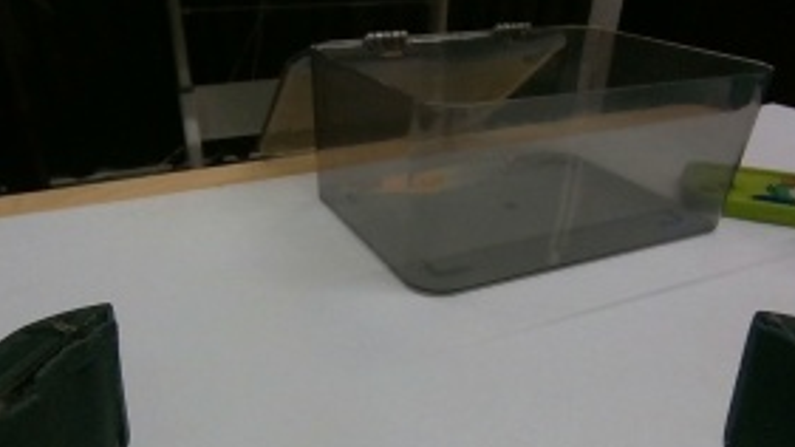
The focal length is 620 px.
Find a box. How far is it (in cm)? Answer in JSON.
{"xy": [519, 142], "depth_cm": 28.9}
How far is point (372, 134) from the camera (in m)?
0.325
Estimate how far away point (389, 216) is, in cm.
32.8
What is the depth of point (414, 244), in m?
0.311
